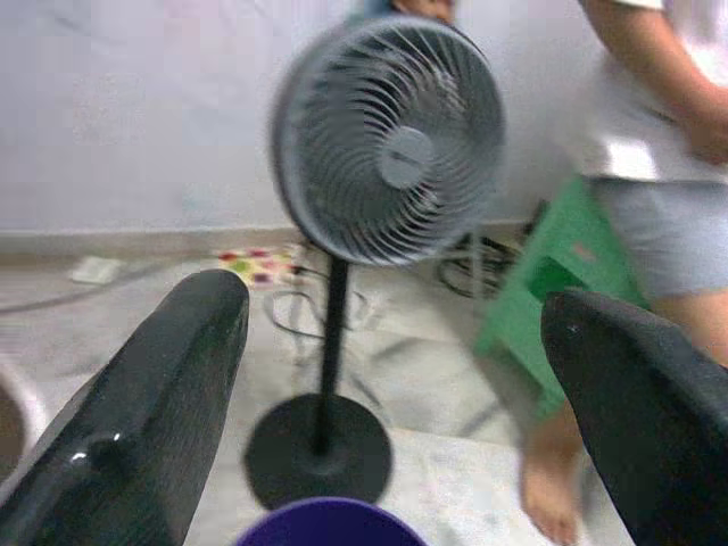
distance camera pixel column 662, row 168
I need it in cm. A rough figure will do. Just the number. 71
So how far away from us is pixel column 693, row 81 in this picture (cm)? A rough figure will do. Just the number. 64
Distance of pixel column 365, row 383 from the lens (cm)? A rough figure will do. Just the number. 108
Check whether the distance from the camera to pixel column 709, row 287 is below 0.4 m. No.
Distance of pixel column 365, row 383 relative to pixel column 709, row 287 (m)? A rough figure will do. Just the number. 0.69
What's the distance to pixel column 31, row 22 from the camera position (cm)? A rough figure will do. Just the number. 98
